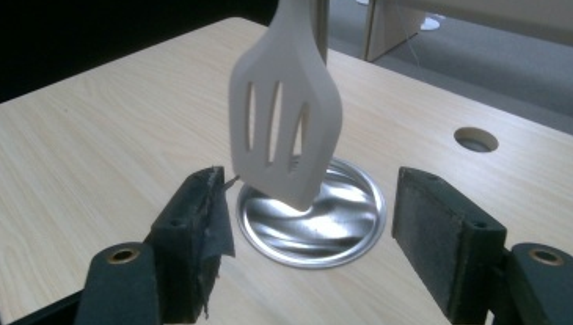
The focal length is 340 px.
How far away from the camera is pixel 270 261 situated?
29.9 centimetres

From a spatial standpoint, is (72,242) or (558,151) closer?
(72,242)

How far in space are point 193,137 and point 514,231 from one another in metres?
0.358

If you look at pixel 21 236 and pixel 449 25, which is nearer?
pixel 21 236

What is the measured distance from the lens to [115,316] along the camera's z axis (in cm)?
5.1

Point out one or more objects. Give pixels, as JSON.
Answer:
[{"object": "spatula", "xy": [284, 127]}]

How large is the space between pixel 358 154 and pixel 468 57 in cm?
212.4

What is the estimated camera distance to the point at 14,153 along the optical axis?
0.412 metres

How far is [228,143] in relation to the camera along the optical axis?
0.414m

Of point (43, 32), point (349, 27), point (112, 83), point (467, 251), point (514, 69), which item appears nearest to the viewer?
point (467, 251)

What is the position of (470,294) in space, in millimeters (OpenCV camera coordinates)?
(39, 28, 73)

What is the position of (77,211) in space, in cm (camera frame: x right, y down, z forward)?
(-21.5, 5.0, 34.4)

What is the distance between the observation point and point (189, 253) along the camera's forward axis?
2.79 inches

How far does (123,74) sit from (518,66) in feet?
7.427

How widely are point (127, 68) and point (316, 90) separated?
495 mm

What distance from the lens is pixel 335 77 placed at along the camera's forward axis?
1.731 ft

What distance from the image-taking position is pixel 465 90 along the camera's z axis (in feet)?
6.149

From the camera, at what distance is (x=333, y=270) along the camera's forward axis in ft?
0.958
